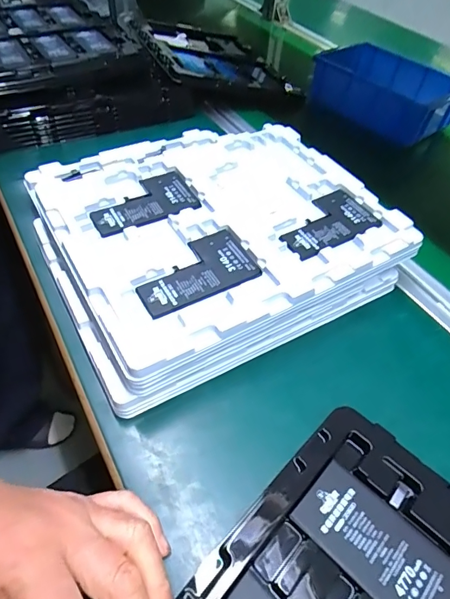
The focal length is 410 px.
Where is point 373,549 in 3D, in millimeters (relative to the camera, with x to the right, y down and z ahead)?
(89, 149, 244)

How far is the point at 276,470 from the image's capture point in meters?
0.276

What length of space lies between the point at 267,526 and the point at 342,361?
0.143 m

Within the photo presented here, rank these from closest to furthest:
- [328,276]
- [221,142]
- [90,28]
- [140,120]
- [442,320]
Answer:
[328,276], [442,320], [221,142], [140,120], [90,28]

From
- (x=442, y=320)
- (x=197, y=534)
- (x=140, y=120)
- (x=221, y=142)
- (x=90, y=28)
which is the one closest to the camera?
(x=197, y=534)

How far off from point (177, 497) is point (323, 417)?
4.65 inches

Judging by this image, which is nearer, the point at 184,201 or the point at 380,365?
the point at 380,365

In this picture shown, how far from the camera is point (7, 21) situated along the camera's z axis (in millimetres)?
631

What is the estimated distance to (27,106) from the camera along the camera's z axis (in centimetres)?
48.7

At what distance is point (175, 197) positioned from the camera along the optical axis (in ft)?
1.243

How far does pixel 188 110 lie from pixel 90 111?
146 mm

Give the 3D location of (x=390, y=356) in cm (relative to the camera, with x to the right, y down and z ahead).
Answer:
(14.0, 4.8, 34.5)

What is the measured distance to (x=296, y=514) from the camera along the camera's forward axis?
0.255 m

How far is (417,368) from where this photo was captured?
0.339m

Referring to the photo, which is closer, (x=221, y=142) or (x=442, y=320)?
(x=442, y=320)

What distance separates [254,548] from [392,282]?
0.257 meters

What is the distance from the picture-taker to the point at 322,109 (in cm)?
64.6

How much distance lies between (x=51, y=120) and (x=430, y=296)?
476 mm

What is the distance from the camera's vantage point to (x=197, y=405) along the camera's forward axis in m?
0.311

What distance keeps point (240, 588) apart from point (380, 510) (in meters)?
0.099

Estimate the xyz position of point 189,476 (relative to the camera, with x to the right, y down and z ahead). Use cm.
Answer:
(-2.4, 11.8, 27.2)

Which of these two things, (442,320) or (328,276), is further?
(442,320)

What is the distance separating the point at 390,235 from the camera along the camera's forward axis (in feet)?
1.180
